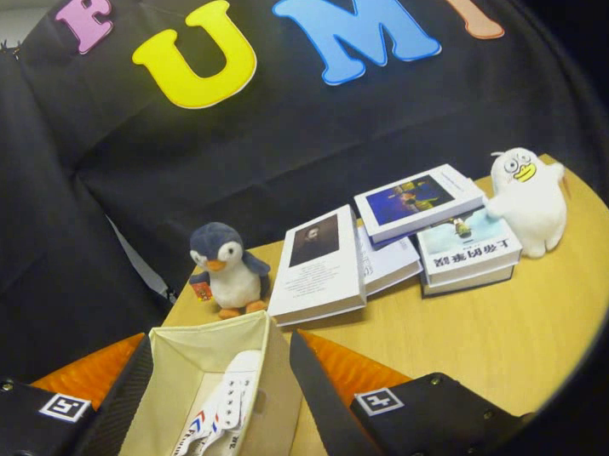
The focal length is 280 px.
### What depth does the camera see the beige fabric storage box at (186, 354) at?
0.388 m

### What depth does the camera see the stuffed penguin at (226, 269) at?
0.518 m

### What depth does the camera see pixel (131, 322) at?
0.875 m

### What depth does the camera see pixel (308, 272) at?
0.503 m

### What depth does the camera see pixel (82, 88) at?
0.648 m

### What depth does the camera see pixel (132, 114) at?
0.713 m

